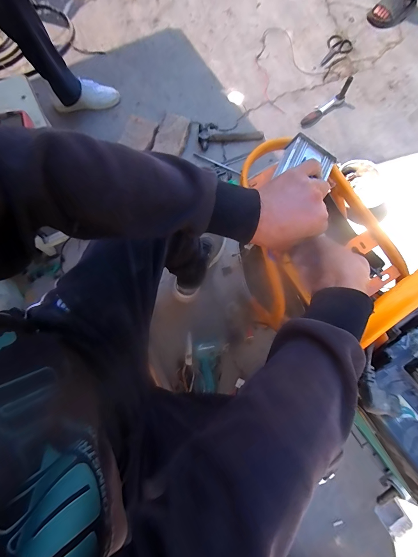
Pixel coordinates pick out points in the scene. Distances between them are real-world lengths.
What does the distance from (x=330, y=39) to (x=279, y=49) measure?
250 mm

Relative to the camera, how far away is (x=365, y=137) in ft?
3.718

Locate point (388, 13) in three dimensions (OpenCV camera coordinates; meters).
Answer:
(0.833, -1.231, 1.309)

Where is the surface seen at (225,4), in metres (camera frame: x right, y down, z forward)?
(0.079, -1.270, 1.308)

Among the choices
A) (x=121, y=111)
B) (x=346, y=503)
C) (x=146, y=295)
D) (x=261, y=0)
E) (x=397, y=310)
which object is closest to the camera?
(x=397, y=310)

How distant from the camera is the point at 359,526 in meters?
0.747

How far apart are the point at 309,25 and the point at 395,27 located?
408 mm

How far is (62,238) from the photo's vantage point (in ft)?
2.950

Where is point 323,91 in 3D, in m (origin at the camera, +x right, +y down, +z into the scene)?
(0.481, -0.789, 1.191)

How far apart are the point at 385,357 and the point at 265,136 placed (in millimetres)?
1004

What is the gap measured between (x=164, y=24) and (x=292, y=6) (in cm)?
61.3

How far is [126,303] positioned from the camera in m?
0.509

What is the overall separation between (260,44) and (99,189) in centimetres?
141.4

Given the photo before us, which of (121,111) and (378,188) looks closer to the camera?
(378,188)

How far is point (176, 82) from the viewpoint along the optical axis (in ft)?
3.789

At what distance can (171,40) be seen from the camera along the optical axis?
46.26 inches

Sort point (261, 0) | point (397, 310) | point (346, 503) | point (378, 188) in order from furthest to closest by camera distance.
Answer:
point (261, 0), point (378, 188), point (346, 503), point (397, 310)

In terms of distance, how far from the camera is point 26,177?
236mm

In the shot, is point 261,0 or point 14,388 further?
point 261,0

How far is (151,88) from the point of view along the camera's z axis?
3.728 ft

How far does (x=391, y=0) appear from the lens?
1.307 metres

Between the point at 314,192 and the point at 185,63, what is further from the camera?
the point at 185,63

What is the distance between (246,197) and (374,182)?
955 millimetres
